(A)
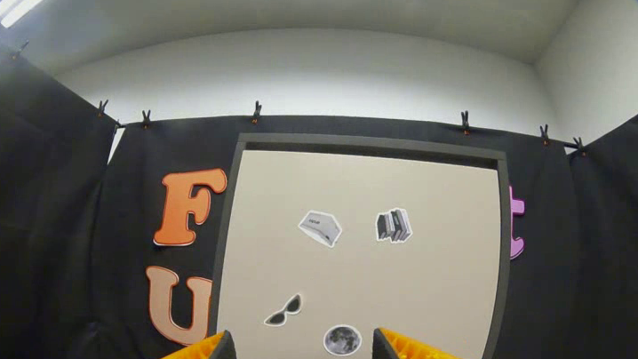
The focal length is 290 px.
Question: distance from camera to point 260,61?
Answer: 52.0 inches

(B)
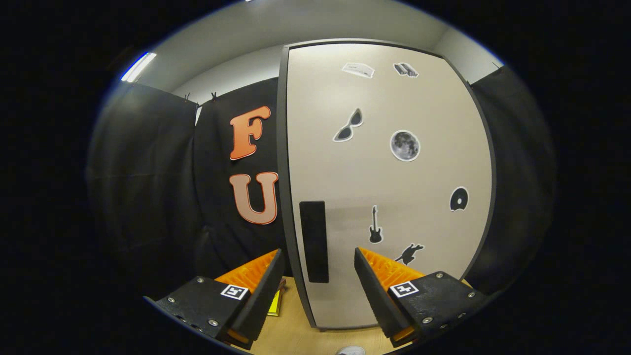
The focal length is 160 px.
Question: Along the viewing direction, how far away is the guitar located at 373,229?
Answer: 8.3 inches

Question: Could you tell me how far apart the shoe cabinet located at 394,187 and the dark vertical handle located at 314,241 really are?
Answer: 5.7 inches

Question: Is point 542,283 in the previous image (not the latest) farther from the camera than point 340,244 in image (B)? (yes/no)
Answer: yes

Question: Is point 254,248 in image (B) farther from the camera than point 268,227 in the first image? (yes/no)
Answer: yes

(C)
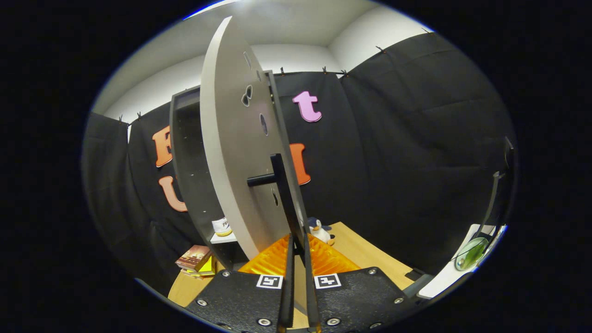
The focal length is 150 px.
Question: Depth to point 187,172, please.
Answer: 17.5 inches

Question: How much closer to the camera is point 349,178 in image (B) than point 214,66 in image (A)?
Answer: 44.1 inches

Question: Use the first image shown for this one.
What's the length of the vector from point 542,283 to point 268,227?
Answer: 35.5 inches

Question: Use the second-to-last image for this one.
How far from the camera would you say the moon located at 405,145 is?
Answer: 7.8 inches

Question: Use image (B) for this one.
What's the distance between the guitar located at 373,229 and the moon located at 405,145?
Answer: 5.6 inches

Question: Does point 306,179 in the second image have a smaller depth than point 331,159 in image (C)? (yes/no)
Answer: yes

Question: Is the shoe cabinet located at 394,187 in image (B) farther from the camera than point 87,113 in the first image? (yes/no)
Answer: no

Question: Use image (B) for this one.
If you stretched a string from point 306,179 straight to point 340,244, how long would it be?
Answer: 4.7 inches

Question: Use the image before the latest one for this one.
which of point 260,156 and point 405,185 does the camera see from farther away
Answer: point 260,156

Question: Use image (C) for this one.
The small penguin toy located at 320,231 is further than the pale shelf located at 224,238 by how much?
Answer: 7.2 inches

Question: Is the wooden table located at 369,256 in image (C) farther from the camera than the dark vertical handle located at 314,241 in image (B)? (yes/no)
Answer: yes

